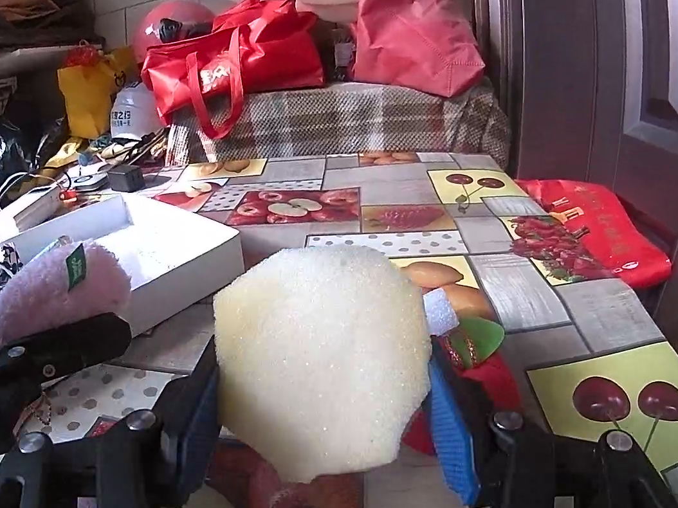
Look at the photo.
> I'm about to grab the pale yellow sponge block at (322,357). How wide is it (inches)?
2.2 inches
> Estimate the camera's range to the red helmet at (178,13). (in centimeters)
84.8 centimeters
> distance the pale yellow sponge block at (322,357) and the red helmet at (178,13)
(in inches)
40.9 inches
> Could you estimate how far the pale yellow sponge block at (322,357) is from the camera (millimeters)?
99 millimeters
